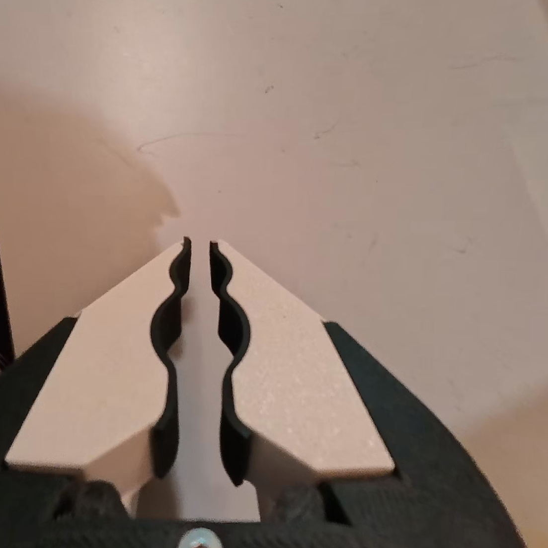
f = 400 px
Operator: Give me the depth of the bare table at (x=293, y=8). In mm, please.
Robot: Approximately 238 millimetres
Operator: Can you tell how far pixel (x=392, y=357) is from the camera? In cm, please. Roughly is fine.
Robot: Approximately 21 centimetres
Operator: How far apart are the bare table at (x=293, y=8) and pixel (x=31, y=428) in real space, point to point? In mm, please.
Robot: Approximately 256 millimetres
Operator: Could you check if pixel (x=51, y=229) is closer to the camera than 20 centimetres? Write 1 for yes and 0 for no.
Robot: 1
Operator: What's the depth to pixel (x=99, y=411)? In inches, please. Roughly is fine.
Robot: Approximately 3 inches
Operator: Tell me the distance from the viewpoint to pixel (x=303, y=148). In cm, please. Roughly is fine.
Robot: Approximately 22 centimetres
